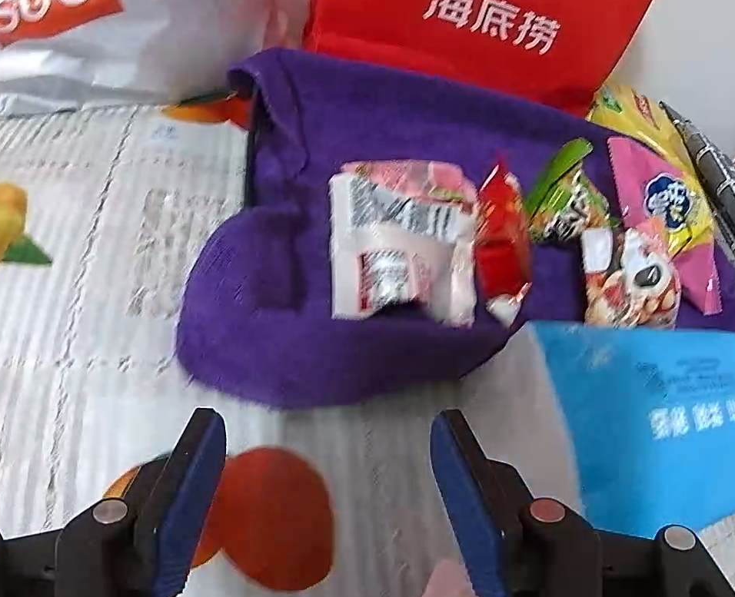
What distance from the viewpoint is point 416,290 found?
0.19 m

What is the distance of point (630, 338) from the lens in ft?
0.51

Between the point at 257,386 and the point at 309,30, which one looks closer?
the point at 257,386

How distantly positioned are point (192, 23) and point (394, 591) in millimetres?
290

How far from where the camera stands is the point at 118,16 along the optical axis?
0.639ft

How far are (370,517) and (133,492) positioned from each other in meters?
0.10

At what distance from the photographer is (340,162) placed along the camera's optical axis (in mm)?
263

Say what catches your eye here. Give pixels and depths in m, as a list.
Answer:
- purple towel [259, 333]: 0.151 m

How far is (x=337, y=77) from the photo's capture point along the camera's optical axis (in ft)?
0.92

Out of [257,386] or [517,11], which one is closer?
[257,386]

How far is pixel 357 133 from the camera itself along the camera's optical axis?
0.935 ft

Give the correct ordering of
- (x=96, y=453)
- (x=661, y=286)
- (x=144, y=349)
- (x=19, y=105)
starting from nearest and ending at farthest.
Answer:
1. (x=96, y=453)
2. (x=144, y=349)
3. (x=661, y=286)
4. (x=19, y=105)

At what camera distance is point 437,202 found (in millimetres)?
211

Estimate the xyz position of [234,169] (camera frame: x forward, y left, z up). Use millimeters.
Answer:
(242, 71, 70)

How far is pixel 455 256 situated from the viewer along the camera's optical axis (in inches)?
8.32

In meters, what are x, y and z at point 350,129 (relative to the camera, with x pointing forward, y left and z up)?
(0.285, 0.010, 0.107)

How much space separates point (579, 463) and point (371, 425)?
81mm

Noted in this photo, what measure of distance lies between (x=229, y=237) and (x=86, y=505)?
109mm
